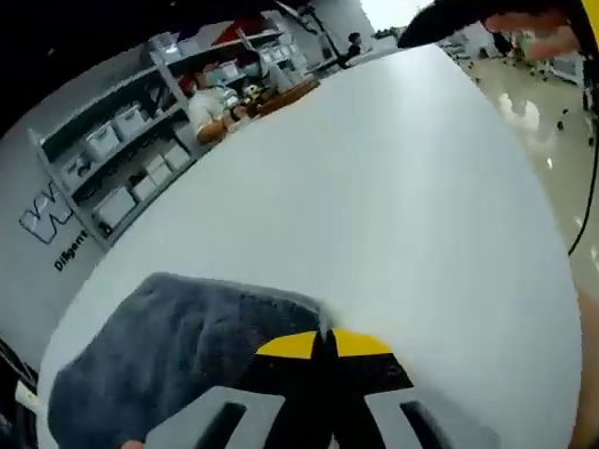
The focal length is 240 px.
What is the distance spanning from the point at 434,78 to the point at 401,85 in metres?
0.082

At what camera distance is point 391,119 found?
311mm

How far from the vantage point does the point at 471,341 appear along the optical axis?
79 mm

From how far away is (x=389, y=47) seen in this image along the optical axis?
7.484 ft

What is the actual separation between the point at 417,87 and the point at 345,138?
23.5 cm

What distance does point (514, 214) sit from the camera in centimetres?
10.8

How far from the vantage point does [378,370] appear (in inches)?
2.85

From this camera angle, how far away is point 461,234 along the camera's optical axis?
4.86 inches

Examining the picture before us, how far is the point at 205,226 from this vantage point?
0.338 meters

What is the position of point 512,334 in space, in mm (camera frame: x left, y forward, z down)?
(-94, 68, 50)

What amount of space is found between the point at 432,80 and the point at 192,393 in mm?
603

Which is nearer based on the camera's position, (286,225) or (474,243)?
(474,243)

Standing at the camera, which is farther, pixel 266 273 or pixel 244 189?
pixel 244 189

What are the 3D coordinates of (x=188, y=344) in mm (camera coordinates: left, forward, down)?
(81, 145, 85)

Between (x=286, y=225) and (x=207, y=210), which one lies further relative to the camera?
(x=207, y=210)

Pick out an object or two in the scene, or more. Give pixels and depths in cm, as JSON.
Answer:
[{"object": "folded grey towel", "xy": [173, 339], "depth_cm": 15.4}, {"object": "white table", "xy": [407, 178], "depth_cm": 19.1}]

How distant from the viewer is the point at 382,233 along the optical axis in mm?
160

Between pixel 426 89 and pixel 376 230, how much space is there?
0.366 m
